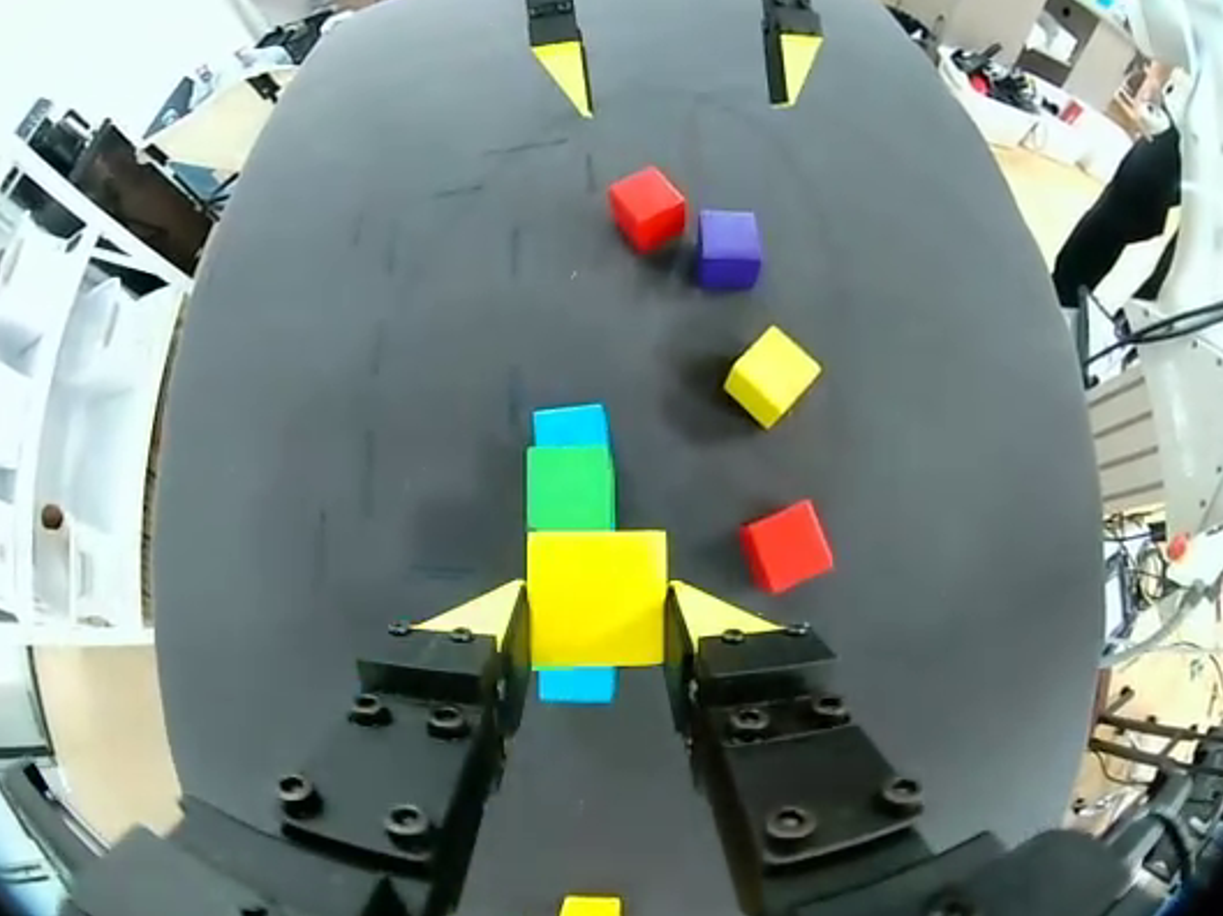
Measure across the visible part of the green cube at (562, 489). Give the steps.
Physical size ≈ 3.1 cm
Endpoints: (528, 489), (613, 489)
Size in pixels = 613 − 528 = 85 px
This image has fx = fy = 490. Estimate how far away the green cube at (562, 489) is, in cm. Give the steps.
Depth = focal length × physical size ÷ size in pixels = 490 × 3.1 ÷ 85 = 17.9 cm
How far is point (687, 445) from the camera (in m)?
0.23
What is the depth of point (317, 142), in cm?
33.9
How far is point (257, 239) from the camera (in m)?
0.31
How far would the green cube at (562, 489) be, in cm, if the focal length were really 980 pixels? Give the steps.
Depth = focal length × physical size ÷ size in pixels = 980 × 3.1 ÷ 85 = 35.7 cm
